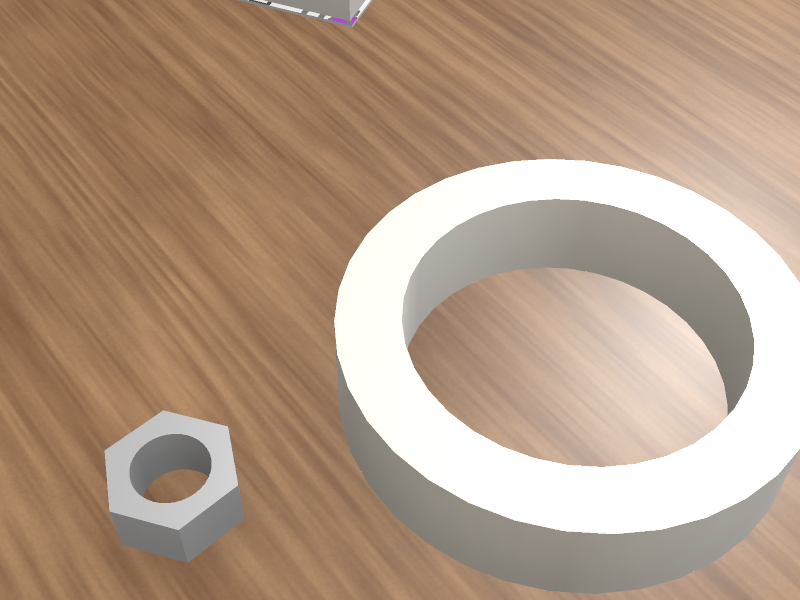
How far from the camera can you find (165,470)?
0.235m

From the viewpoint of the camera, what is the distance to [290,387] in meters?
0.252

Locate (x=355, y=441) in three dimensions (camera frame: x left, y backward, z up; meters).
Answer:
(0.010, -0.232, -0.030)

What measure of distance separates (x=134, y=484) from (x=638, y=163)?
16.6cm

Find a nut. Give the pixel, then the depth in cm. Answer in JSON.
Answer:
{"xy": [161, 457], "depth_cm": 23.1}

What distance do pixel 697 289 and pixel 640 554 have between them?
0.076 m

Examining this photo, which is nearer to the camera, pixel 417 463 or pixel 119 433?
pixel 417 463

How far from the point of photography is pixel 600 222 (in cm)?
26.4

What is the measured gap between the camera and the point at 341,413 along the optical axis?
241 millimetres

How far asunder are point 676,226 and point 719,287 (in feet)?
0.058

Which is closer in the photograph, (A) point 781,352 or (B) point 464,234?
(A) point 781,352

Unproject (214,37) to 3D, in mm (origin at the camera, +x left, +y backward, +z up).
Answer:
(59, -344, 84)

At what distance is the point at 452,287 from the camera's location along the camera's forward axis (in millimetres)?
270

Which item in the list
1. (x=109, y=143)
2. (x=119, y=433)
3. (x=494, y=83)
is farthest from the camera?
(x=494, y=83)

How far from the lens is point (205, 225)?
287 millimetres

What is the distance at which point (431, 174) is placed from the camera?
11.86 inches

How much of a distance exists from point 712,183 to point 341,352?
13.0 cm

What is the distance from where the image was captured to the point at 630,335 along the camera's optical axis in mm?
263
